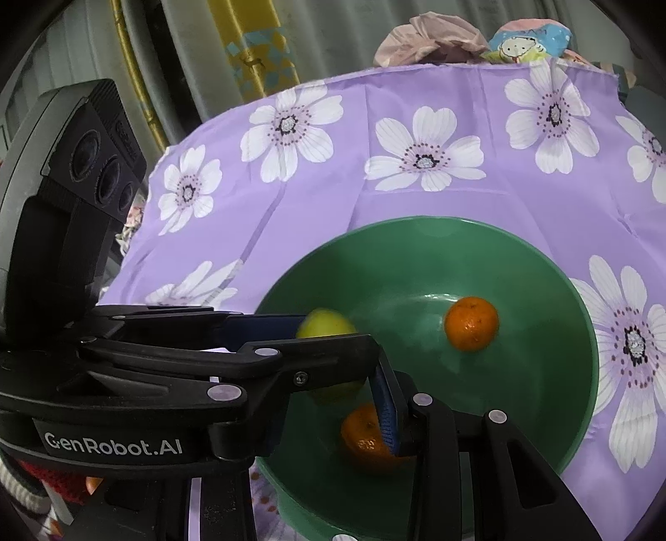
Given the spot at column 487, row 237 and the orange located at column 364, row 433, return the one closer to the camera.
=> The orange located at column 364, row 433.
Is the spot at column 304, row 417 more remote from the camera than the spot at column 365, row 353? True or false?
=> True.
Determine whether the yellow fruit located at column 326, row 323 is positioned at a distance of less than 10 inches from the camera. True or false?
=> True.
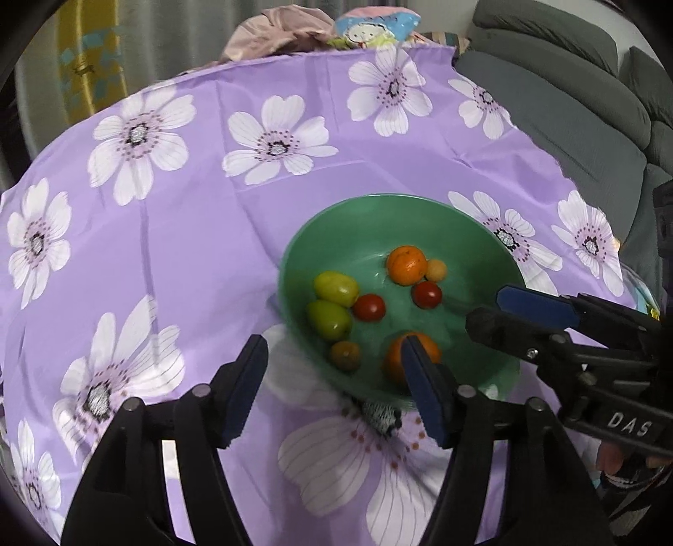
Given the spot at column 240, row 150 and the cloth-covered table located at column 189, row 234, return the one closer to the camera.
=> The cloth-covered table located at column 189, row 234.
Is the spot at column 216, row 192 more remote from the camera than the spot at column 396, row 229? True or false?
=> True.
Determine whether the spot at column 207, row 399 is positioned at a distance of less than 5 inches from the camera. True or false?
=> True.
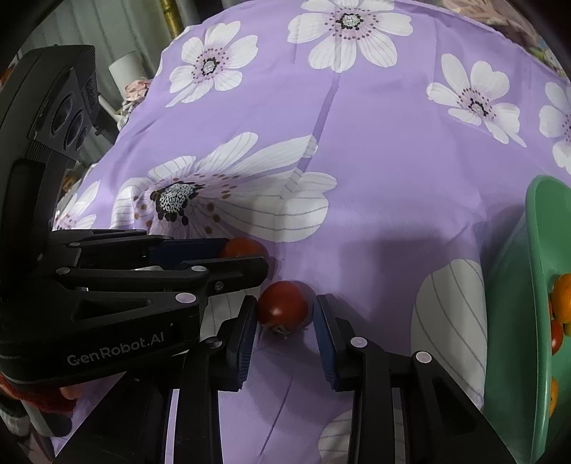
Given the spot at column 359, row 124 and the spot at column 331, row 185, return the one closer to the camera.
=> The spot at column 331, row 185.
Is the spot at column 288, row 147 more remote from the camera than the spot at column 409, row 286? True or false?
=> True.
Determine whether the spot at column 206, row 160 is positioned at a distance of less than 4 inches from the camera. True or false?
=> False.
